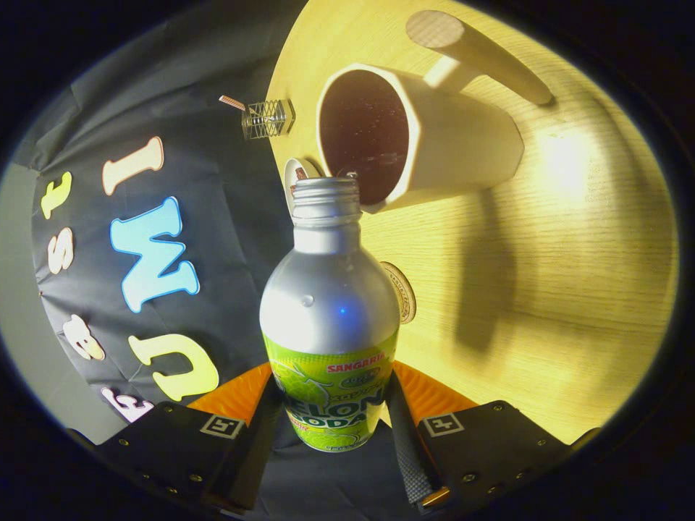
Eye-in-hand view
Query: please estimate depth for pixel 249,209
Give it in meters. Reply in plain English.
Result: Pixel 249,209 is at a depth of 0.679 m.
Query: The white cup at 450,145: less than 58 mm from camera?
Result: No
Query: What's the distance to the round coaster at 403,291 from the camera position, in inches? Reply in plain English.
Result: From the viewpoint of this photo, the round coaster at 403,291 is 12.8 in away.
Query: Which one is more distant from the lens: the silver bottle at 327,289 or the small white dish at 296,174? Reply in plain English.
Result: Of the pair the silver bottle at 327,289 and the small white dish at 296,174, the one farther out is the small white dish.
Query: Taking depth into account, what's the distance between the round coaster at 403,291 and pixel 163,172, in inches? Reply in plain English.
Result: The Euclidean distance from the round coaster at 403,291 to pixel 163,172 measures 32.7 in.
